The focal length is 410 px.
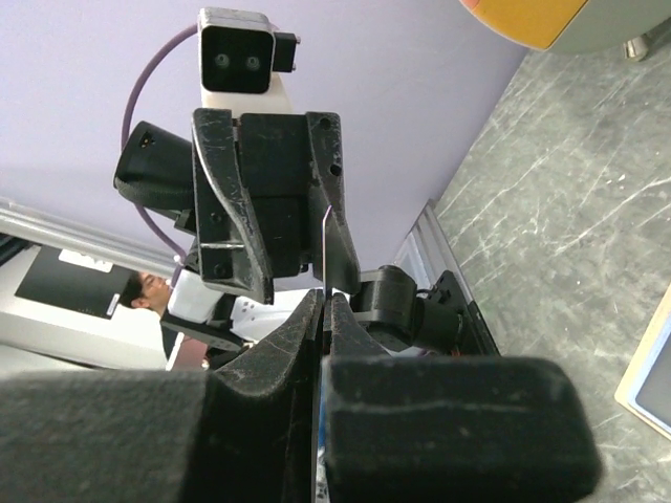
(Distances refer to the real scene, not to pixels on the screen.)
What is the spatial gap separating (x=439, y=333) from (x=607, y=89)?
0.320 metres

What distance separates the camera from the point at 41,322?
9.158ft

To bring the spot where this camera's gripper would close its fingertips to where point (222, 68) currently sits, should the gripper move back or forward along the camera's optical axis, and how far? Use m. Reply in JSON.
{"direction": "forward", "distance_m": 0.094}

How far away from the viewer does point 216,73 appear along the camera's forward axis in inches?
9.65

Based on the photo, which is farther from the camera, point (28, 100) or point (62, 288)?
point (62, 288)

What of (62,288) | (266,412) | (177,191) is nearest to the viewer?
(266,412)

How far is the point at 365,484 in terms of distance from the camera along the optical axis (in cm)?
2.9

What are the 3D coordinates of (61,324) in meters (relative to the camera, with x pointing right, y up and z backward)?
(-1.953, -0.524, -2.825)

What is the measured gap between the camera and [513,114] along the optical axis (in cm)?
58.5

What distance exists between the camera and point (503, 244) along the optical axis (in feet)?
1.672

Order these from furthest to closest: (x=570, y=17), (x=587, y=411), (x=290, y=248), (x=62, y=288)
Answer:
(x=62, y=288), (x=570, y=17), (x=587, y=411), (x=290, y=248)

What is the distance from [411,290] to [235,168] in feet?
1.034

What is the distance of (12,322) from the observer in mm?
2751

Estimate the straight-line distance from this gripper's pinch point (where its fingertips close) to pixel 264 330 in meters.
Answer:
0.431

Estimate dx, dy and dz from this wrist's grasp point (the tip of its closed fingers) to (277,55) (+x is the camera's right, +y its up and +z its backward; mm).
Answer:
(-37, 134, -98)

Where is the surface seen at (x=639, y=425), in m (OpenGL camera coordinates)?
(0.210, -0.126, -0.290)

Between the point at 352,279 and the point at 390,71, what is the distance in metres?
0.502

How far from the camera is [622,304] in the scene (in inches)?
13.06

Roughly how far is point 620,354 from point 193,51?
622 millimetres

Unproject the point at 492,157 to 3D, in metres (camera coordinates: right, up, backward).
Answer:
(0.218, 0.133, -0.602)

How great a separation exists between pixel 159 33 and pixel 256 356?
24.74 inches

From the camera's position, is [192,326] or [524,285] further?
[192,326]

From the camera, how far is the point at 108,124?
25.36 inches

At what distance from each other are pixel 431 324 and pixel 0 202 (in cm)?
75.4

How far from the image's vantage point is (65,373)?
0.113 ft

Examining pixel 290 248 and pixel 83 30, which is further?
pixel 83 30

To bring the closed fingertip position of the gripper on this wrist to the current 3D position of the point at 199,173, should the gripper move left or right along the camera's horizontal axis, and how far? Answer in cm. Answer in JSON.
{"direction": "left", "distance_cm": 7.3}
